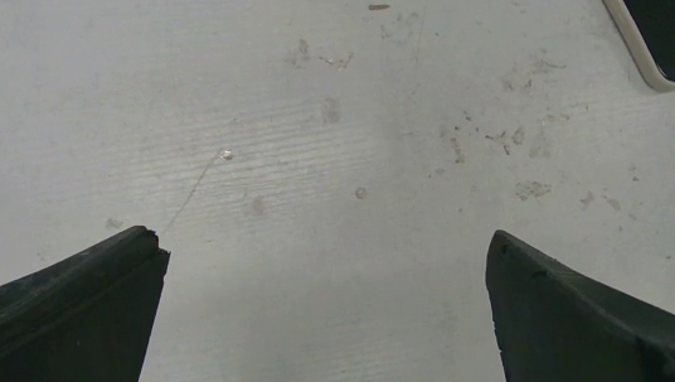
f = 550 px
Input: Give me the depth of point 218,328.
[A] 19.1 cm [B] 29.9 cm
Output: [B]
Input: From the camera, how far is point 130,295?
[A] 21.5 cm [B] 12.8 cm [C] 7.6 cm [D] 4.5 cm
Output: [B]
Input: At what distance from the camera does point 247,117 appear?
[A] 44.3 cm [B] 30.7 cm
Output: [B]
